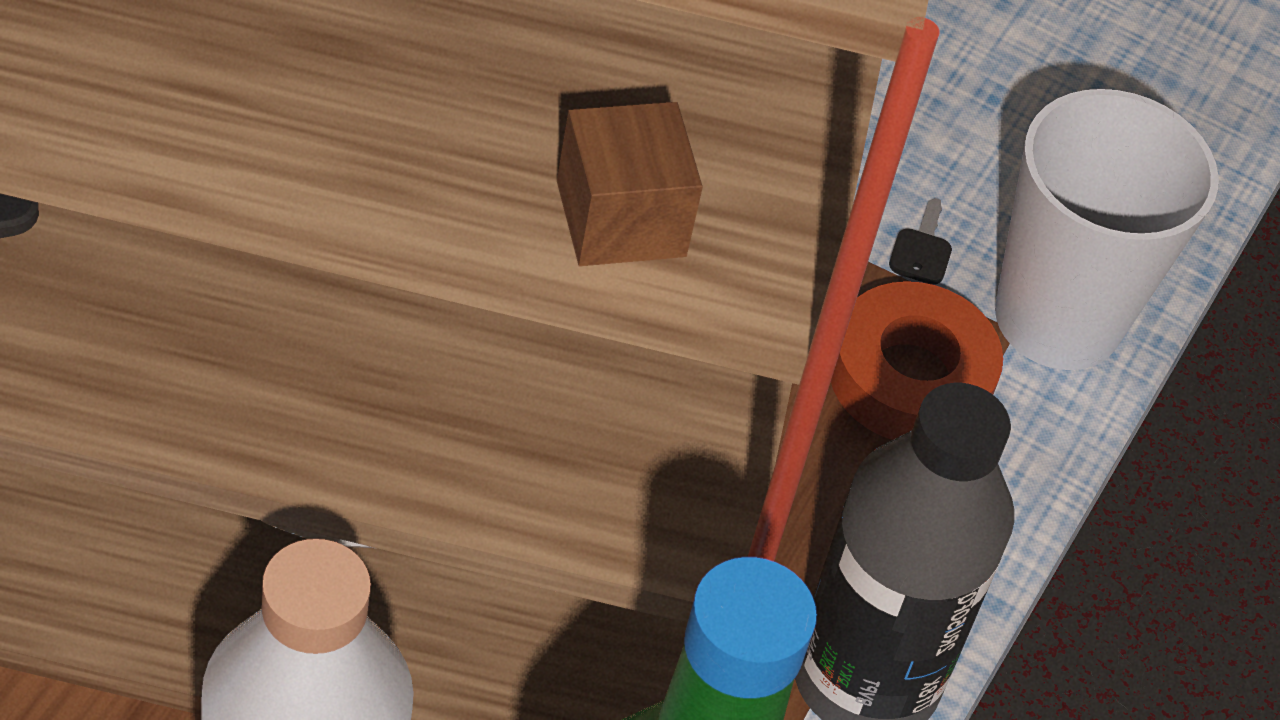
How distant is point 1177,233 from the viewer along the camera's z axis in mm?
1059

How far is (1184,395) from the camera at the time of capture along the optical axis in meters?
2.245

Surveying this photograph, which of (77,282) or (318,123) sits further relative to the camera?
(77,282)

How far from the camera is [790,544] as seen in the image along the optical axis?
1.069 metres

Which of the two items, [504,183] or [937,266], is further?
[937,266]

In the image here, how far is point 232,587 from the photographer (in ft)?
3.316

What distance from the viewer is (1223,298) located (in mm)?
2311

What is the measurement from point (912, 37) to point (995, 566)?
325mm

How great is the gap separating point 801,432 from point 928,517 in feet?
0.475

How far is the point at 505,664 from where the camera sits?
1.007 meters

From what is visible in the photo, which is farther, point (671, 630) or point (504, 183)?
point (671, 630)

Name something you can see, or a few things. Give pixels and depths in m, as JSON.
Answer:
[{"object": "bottle", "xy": [911, 562], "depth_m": 0.934}]

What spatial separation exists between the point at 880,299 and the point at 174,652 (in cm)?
31.5

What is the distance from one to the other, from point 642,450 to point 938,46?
389mm

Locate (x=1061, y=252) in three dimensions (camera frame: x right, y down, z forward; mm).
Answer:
(160, -41, 1075)

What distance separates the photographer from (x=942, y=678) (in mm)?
1003

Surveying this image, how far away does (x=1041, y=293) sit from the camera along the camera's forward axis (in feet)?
3.614

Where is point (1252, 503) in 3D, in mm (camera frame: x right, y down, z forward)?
(472, 111, 2189)
